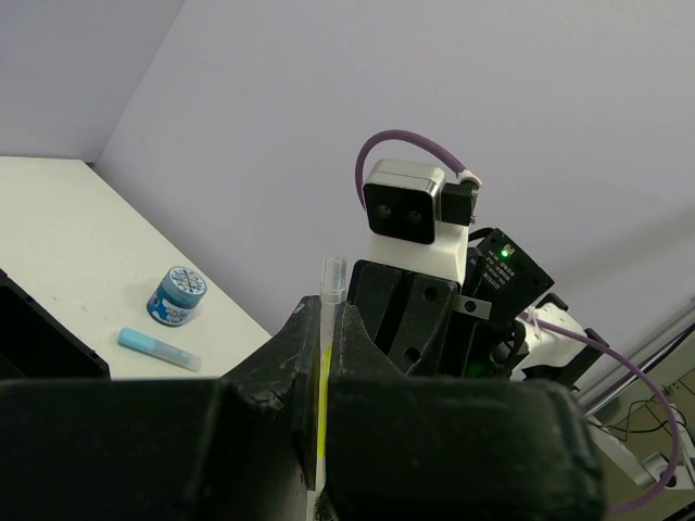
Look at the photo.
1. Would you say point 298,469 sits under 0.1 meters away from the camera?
yes
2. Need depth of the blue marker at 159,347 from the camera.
~0.58 meters
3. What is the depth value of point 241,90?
~0.78 meters
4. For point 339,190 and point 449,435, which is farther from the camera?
point 339,190
